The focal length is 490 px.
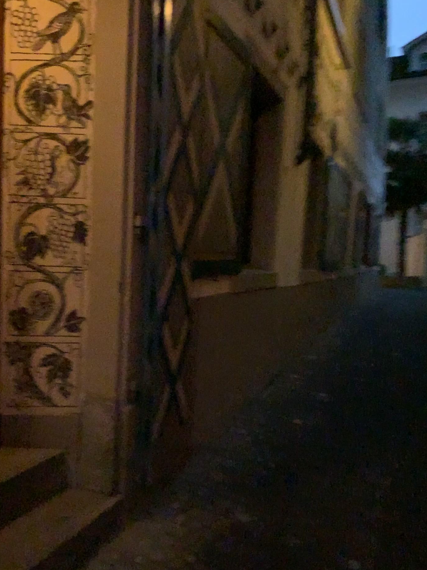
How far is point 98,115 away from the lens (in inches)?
84.6

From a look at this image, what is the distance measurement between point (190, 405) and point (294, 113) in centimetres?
297

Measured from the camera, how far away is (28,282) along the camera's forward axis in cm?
223

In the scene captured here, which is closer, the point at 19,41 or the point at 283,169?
the point at 19,41

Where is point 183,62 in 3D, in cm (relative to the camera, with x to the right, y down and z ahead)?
(-14, -102, 224)

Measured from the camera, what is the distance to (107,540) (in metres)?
2.10

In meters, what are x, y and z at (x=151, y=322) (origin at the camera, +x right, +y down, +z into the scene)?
(-0.29, 0.17, 2.27)

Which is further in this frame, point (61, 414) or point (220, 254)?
point (220, 254)

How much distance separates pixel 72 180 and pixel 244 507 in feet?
5.87

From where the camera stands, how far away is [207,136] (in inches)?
106

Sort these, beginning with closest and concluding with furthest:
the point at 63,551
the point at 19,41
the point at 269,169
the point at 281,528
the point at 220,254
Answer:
the point at 63,551 → the point at 19,41 → the point at 281,528 → the point at 220,254 → the point at 269,169

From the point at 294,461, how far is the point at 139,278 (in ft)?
5.22

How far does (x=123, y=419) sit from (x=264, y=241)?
2610 mm

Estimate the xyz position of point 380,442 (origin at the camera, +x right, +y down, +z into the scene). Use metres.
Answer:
(1.13, 1.06, 3.33)

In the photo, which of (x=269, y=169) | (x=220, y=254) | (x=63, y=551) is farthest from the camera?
(x=269, y=169)

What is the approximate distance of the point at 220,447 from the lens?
312 centimetres

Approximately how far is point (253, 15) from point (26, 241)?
242 centimetres

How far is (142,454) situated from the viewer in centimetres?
230

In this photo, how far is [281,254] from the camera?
4.63 m

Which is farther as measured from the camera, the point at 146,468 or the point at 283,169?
the point at 283,169

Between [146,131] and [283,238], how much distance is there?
265 centimetres

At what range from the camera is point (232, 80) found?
3.07 m

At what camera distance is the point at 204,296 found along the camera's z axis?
9.64 feet
